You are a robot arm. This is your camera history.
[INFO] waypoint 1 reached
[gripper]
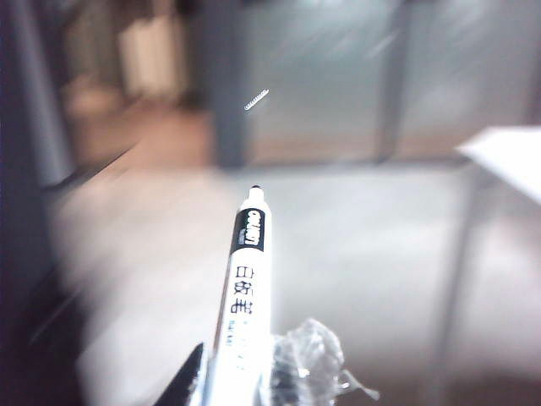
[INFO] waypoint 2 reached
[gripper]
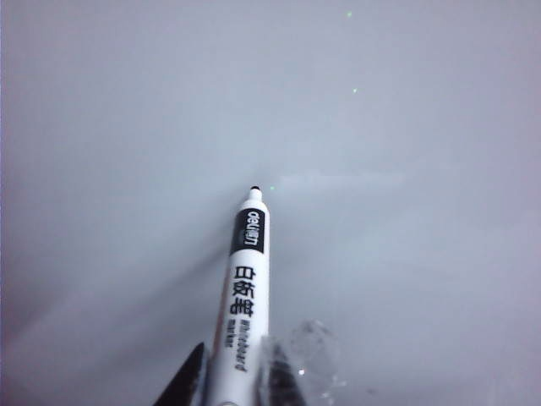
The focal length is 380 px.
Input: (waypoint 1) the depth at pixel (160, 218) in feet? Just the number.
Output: 7.2
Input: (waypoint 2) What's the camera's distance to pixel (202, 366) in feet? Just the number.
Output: 0.3
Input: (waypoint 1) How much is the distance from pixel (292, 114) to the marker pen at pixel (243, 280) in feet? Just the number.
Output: 8.8
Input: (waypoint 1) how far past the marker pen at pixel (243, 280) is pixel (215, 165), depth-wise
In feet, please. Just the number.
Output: 8.8
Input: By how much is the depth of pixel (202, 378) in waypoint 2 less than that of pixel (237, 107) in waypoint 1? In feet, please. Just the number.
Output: 8.4
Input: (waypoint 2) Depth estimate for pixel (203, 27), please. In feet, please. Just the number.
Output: 0.6
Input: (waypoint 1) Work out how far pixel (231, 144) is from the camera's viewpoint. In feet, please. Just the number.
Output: 9.0
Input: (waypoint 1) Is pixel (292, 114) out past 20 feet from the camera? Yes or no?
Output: no
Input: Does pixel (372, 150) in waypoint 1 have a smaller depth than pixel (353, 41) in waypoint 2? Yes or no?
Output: no
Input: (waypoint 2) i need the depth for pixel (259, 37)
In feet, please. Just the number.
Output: 0.6
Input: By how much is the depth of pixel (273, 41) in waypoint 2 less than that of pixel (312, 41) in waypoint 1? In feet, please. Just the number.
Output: 7.7
